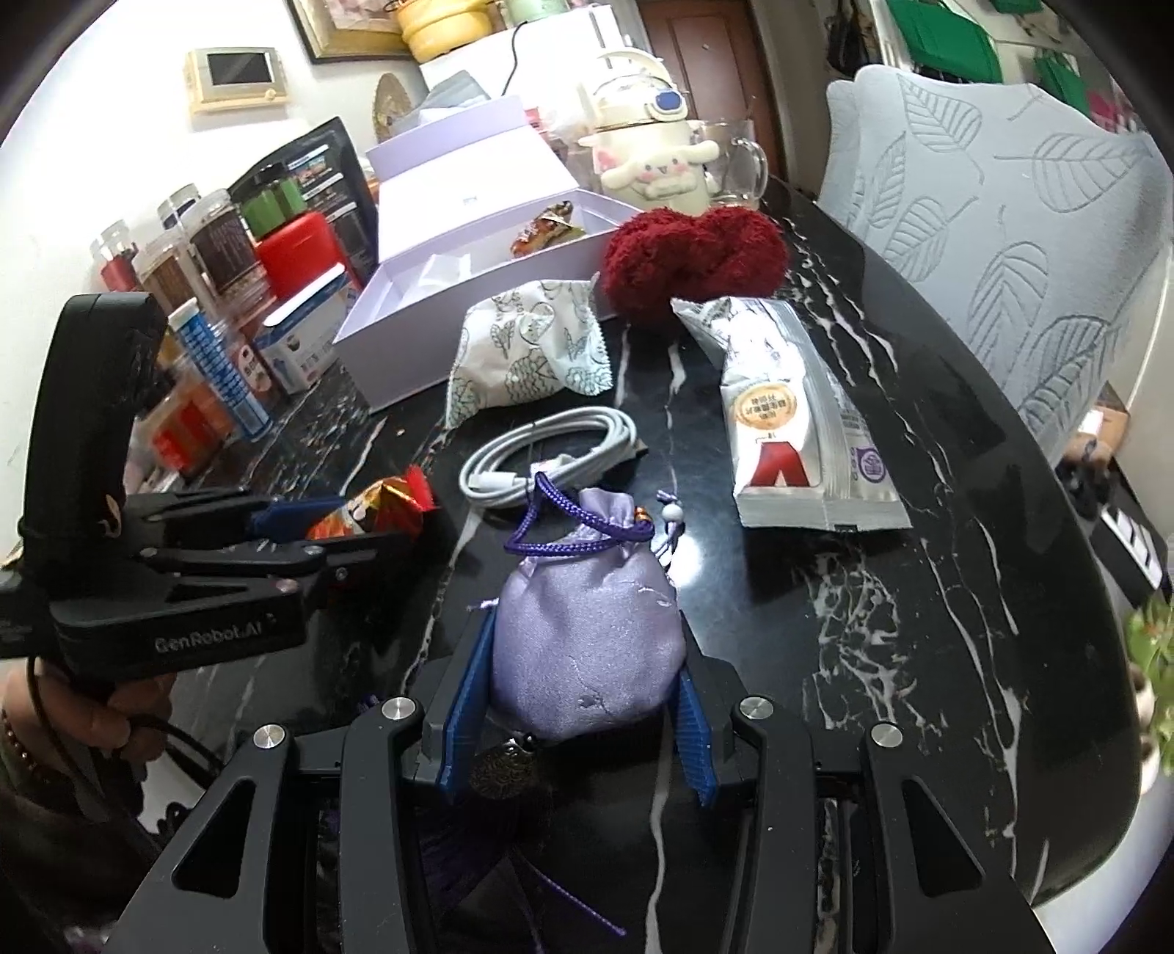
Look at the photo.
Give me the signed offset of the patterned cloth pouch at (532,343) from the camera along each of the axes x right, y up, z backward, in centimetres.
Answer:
(-2.2, 7.5, -20.6)
